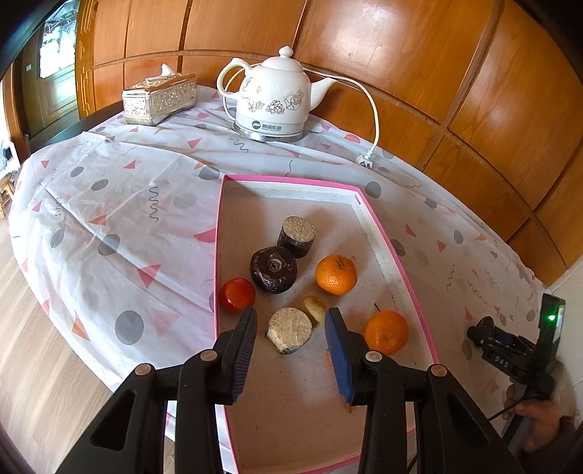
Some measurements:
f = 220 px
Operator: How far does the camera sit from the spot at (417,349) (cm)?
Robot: 18.3 centimeters.
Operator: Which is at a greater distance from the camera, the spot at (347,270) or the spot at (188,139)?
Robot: The spot at (188,139).
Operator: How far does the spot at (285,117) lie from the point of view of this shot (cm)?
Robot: 35.5 centimeters.
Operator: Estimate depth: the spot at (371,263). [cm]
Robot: 25.2 centimeters.
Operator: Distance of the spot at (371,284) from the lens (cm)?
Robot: 23.2 centimeters.
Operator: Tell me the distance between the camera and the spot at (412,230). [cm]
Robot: 32.7 centimeters.
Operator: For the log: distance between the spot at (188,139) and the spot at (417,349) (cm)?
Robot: 46.4 centimeters.
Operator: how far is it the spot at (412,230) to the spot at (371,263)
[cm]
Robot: 13.8 centimeters.
